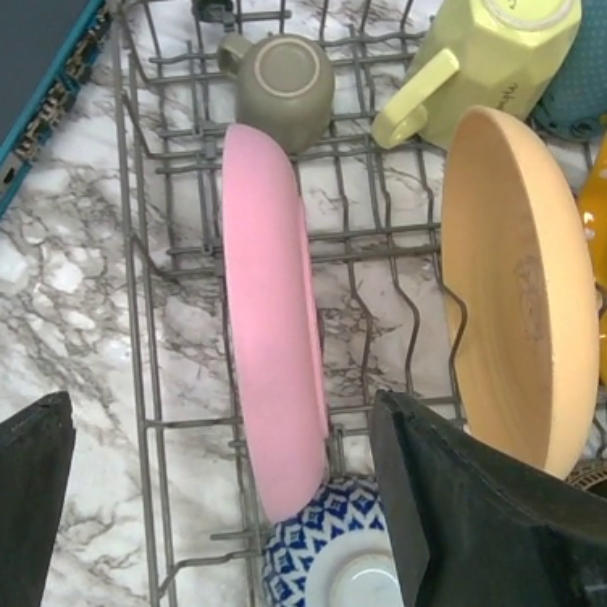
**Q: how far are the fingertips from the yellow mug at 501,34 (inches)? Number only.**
11.1

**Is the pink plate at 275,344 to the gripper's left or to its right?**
right

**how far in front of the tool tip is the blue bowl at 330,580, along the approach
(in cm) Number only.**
3.4

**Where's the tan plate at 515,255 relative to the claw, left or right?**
right

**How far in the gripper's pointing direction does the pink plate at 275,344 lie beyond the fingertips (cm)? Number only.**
6.7

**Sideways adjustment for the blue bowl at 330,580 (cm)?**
right by 4.9

